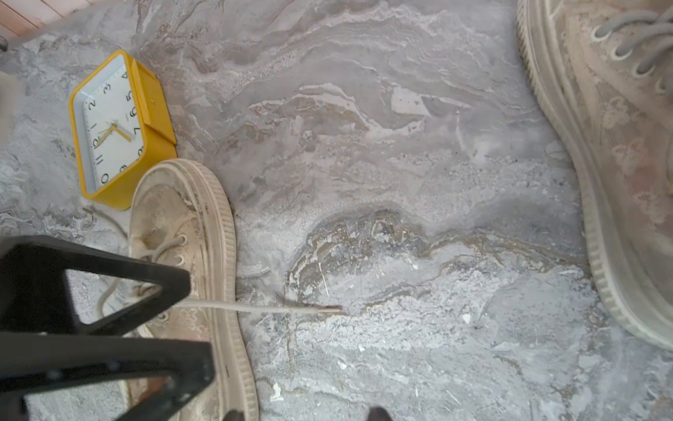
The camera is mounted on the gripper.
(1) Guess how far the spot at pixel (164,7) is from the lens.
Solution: 437 millimeters
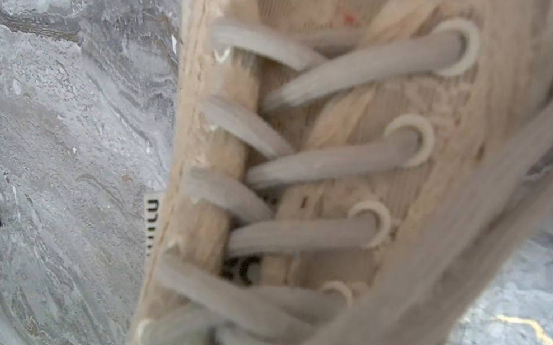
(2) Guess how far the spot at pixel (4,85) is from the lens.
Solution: 263 millimeters
